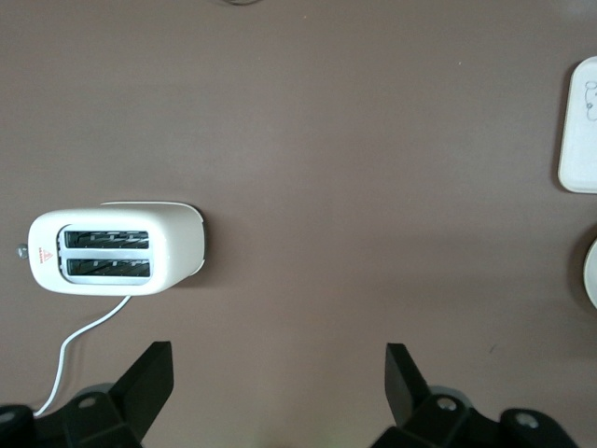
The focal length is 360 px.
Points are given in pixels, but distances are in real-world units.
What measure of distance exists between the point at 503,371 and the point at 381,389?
0.23 metres

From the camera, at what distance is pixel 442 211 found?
0.64 metres

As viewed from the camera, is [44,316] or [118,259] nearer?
[118,259]

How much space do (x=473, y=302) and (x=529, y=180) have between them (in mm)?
236

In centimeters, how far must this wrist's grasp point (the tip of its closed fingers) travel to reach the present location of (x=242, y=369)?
58.3

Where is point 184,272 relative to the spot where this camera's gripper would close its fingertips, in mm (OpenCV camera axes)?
(-184, 11, 433)

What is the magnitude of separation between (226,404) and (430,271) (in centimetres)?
47.0

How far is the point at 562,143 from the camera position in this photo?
61.1 cm

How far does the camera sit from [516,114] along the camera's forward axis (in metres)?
0.61

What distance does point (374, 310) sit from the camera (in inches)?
26.29

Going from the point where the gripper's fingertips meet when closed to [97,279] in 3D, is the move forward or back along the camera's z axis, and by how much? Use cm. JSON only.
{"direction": "forward", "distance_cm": 38.5}

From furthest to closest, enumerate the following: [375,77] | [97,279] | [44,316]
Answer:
[44,316], [375,77], [97,279]

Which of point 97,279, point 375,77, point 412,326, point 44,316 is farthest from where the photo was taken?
point 44,316

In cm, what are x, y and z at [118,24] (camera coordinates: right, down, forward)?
(-32.9, -36.5, 64.3)

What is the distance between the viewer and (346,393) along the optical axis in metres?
0.69

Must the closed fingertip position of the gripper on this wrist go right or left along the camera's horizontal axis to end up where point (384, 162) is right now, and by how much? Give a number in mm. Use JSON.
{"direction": "right", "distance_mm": 158}

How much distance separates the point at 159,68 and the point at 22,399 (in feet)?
2.36

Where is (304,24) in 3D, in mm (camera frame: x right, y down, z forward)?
(5, -352, 622)

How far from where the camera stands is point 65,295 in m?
0.71

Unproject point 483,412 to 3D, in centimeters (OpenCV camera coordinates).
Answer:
(34.3, 34.6, 67.4)

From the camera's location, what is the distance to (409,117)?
62.7 cm

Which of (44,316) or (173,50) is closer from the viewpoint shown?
(173,50)

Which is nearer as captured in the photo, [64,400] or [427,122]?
[427,122]

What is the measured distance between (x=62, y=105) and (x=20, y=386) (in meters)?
0.57

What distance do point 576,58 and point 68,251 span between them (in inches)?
34.46

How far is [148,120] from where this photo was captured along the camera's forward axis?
0.66 m

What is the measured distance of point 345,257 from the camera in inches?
26.03
